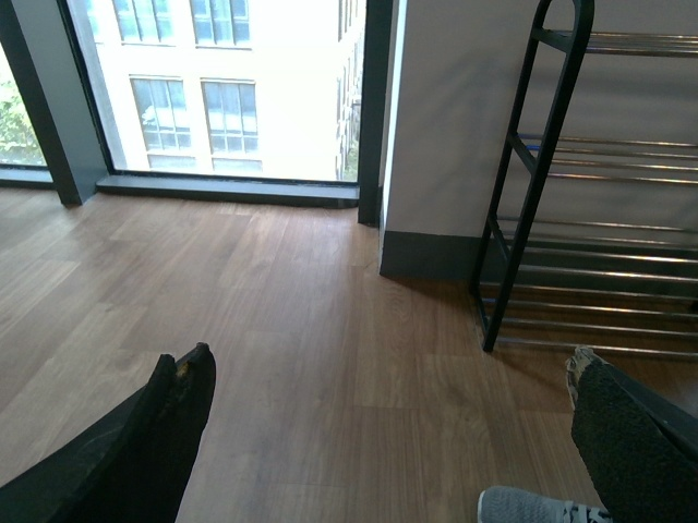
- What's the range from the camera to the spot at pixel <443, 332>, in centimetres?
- 81.0cm
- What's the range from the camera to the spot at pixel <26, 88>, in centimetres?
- 108.8cm
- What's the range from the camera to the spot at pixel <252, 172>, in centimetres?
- 139.6cm
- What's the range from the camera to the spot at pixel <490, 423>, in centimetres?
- 65.2cm
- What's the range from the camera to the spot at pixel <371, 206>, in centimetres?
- 114.8cm
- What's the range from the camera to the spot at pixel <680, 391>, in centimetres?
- 71.6cm
